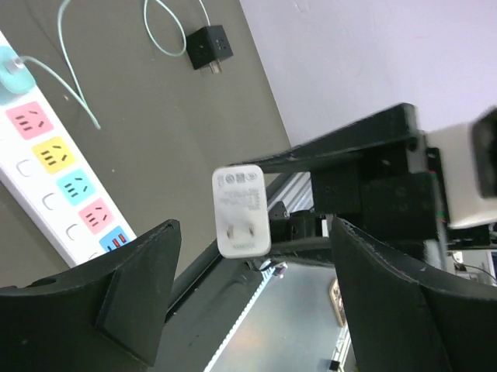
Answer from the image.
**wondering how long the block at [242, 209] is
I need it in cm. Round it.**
6 centimetres

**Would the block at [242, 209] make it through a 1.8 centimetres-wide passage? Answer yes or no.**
No

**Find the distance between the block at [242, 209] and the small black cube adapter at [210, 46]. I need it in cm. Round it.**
45 centimetres

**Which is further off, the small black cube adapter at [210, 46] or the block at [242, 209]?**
The small black cube adapter

